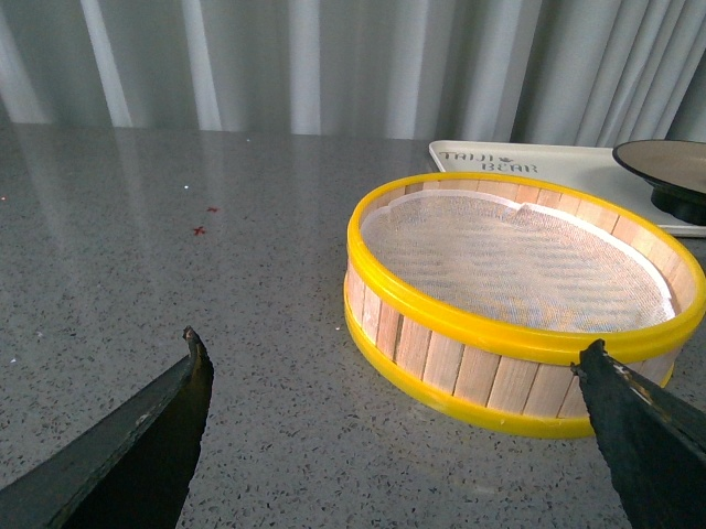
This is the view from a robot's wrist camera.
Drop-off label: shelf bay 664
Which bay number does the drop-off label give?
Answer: The label gives shelf bay 664.
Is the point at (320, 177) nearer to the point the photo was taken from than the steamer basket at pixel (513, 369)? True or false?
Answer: False
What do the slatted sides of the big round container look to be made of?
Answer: Wood or bamboo
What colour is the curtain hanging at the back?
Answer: The curtain is a pale grey.
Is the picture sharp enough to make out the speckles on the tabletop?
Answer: Yes, the small speckles on the tabletop are clear to see.
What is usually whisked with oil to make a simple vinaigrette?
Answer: Vinegar
